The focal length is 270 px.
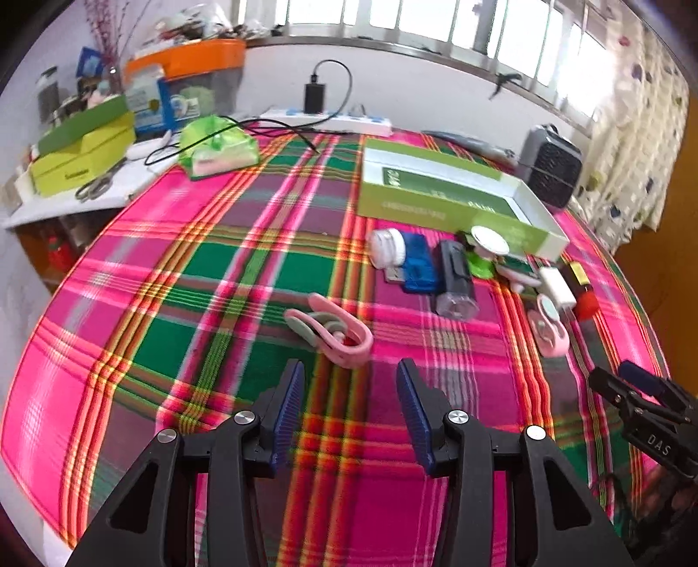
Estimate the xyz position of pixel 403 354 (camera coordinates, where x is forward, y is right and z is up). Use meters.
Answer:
(0.151, 0.032, -0.033)

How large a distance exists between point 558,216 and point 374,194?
37.6 cm

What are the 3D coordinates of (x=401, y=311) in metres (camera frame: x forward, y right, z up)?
(0.172, 0.034, -0.009)

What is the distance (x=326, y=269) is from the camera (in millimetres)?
189

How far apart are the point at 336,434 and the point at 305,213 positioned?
0.604 feet

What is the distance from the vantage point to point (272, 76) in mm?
504

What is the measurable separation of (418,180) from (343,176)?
9.5 cm

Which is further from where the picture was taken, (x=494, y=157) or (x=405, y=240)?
(x=494, y=157)

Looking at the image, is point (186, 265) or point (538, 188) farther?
point (538, 188)

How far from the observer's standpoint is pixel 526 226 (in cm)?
21.7

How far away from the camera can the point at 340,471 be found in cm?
10.5

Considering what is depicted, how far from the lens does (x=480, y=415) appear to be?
12.9 cm

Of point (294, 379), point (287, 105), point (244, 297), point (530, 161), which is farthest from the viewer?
point (287, 105)

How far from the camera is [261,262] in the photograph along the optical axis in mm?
186

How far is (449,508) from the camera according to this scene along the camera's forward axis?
45 mm

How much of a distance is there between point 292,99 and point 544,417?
0.79 m

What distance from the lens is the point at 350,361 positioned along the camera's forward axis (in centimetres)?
13.5
